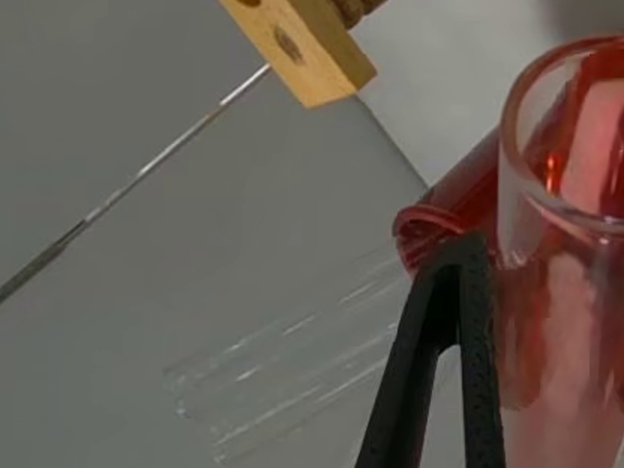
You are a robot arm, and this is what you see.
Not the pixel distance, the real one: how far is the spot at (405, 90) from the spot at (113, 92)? About 12.8 centimetres
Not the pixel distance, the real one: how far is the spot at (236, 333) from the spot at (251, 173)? About 7.6 centimetres
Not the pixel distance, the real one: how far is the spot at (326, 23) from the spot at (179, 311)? About 24.4 centimetres
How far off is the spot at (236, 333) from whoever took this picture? About 47.3 centimetres
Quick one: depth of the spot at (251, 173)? About 47.2 centimetres
